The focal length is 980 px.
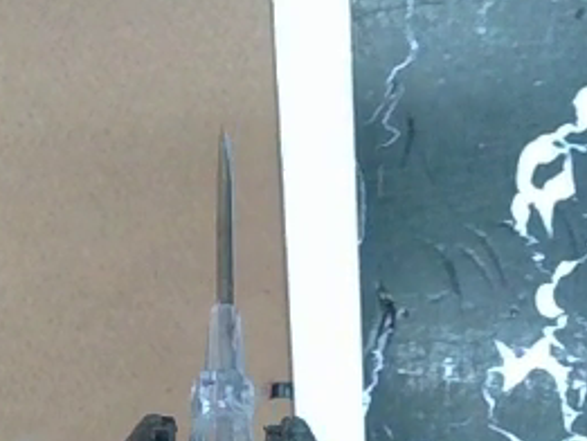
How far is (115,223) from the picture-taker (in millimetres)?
252

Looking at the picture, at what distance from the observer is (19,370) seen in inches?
10.09

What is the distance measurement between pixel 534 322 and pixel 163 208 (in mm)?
108

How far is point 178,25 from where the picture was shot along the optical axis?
0.245 meters

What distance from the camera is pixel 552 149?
10.55 inches

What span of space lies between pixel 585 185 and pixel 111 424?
144 millimetres

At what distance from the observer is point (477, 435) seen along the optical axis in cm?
27.8

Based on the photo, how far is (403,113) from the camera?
10.51 inches

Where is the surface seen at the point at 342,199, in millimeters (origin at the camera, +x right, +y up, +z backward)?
(13, 5, -261)

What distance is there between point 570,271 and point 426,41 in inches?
2.92

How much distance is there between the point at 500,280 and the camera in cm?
27.3

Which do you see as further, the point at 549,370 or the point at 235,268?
the point at 549,370

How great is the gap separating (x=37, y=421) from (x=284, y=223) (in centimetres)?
8.6

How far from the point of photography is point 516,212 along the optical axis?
270 millimetres

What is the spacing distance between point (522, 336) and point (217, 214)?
0.094m

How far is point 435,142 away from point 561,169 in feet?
0.115

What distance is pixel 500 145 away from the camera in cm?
26.8

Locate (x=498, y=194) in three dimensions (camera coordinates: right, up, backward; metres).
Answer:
(0.056, 0.007, -0.269)

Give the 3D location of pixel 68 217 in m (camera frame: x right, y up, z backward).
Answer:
(-0.058, 0.001, -0.251)
